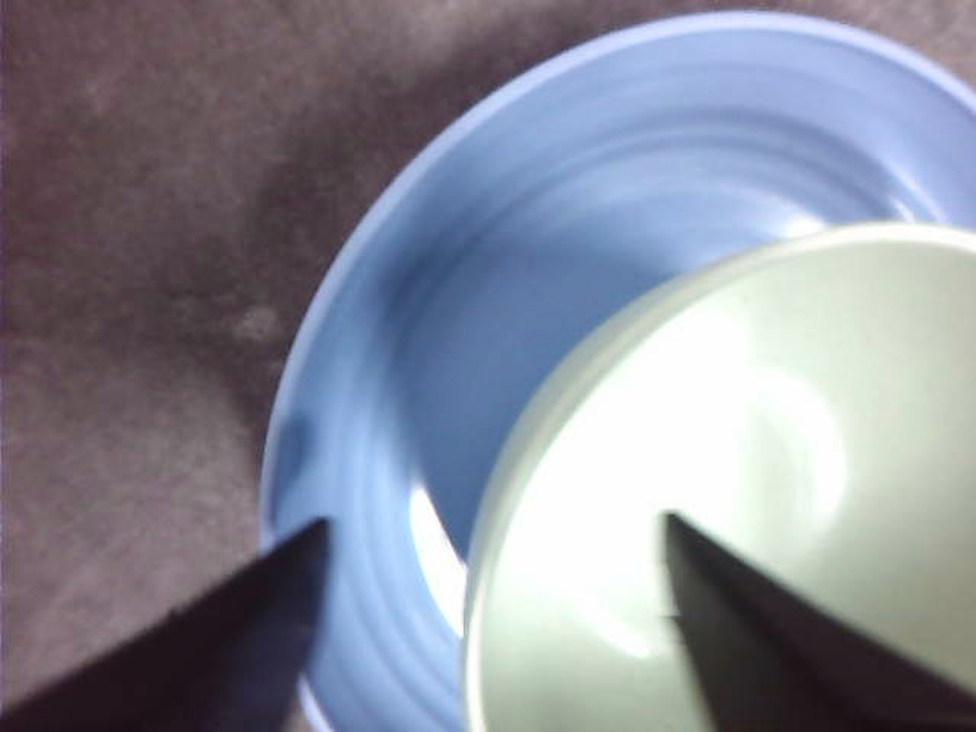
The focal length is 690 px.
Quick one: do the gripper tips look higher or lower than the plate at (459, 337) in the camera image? The gripper tips are lower in the camera image.
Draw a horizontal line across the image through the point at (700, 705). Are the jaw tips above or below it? The jaw tips appear above the point at (700, 705) in the image.
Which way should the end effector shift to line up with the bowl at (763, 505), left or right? Pretty sure it's right.
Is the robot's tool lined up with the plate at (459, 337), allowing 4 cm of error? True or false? True
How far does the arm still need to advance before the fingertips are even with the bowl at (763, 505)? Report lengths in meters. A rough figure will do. Something like 0.05 m.
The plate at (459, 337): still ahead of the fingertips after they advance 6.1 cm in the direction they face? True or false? False
